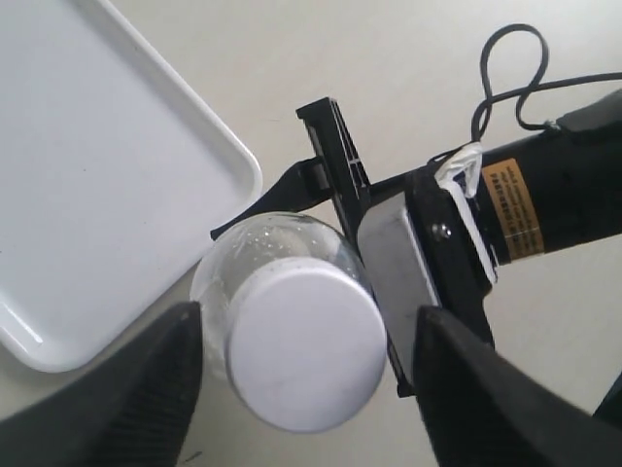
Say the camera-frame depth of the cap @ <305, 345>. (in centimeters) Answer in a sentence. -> The camera sees the cap @ <305, 345> at a depth of 11.7 cm.
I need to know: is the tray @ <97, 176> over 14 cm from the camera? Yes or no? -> Yes
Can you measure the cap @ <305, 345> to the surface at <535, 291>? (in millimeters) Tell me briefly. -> The cap @ <305, 345> and the surface at <535, 291> are 330 mm apart.
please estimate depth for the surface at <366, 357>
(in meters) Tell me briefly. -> The depth of the surface at <366, 357> is 0.120 m.
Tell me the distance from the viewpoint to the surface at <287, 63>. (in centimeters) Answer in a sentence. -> In this image, the depth of the surface at <287, 63> is roughly 37.1 cm.
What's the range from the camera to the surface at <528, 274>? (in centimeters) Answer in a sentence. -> Measured from the camera, the surface at <528, 274> is 39.1 cm away.
